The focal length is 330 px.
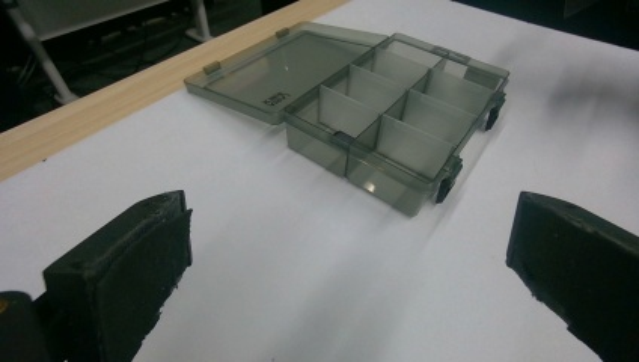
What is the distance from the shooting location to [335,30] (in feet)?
1.385

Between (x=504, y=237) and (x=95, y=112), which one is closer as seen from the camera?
(x=504, y=237)

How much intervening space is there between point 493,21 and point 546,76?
152 millimetres

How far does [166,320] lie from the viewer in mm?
193

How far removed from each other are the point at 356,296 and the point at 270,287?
2.18 inches

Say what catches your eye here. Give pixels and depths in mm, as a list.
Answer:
- lid [279, 71]: 361 mm

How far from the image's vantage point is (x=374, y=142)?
281mm

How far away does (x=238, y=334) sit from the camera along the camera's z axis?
19.1cm

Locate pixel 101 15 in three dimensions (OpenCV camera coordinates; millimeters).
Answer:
(-947, -718, 1409)

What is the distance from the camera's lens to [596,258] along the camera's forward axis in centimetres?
6.6

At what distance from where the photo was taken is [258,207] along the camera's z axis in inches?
9.86

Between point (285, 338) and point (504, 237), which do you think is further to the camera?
point (504, 237)

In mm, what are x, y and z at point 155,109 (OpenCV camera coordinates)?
(-161, -70, 320)

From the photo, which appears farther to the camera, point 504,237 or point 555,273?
point 504,237

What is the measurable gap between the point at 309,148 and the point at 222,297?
0.439 feet

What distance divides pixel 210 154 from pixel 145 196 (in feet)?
0.204

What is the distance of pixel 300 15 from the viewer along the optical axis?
489 millimetres

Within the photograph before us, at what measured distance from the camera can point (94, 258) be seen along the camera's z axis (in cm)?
5.5
